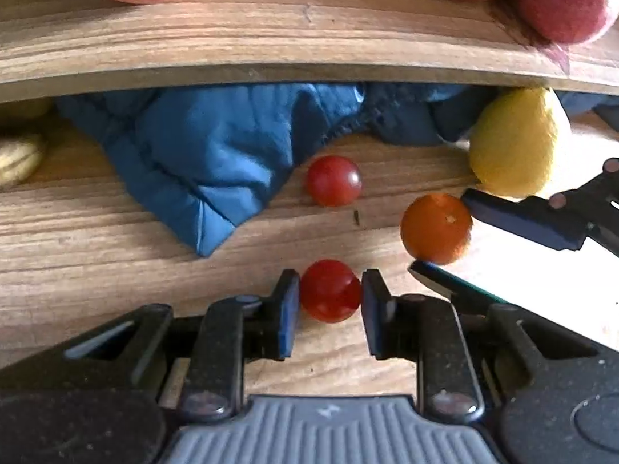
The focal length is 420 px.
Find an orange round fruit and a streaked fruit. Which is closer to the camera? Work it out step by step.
Orange round fruit: pixel (435, 229), depth ≈ 16.8 cm
Streaked fruit: pixel (4, 160), depth ≈ 13.5 cm
Compare the depths: 13.5 < 16.8
Answer: streaked fruit
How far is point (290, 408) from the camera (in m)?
0.059
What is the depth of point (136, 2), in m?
0.120
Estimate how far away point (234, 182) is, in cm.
16.9
